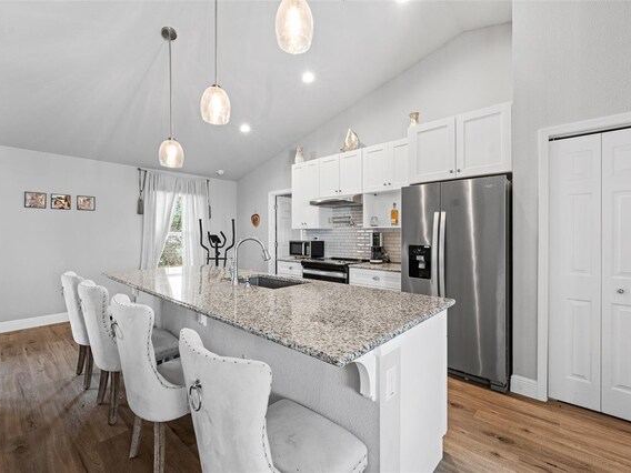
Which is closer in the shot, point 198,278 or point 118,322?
point 118,322

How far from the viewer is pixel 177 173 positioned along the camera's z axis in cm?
583

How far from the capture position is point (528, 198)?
2.55 m

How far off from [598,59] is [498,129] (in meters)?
0.74

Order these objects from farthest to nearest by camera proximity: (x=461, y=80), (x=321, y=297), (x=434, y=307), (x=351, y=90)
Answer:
(x=351, y=90)
(x=461, y=80)
(x=321, y=297)
(x=434, y=307)

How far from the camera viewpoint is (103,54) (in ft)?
10.3

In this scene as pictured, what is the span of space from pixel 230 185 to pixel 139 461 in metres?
5.38

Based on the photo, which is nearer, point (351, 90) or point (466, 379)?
point (466, 379)

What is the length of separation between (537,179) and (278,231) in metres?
4.19

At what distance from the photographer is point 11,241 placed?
14.2 ft

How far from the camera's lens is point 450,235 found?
2.86 meters

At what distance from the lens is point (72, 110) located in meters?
3.83

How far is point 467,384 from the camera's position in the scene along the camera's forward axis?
2727mm

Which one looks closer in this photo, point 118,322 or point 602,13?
point 118,322

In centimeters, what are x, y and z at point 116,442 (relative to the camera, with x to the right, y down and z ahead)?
(-125, 129, 204)

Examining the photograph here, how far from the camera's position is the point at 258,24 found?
3.19m

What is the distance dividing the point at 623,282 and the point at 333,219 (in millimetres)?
3418

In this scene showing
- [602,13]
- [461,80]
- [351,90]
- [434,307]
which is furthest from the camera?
[351,90]

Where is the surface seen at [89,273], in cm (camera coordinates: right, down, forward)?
(-341, 56, 492)

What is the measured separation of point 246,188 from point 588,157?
5401 mm

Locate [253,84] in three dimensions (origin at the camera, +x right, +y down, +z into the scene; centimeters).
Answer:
(-76, -188, 401)

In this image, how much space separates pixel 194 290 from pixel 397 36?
345cm

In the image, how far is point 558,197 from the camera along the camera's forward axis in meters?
2.46
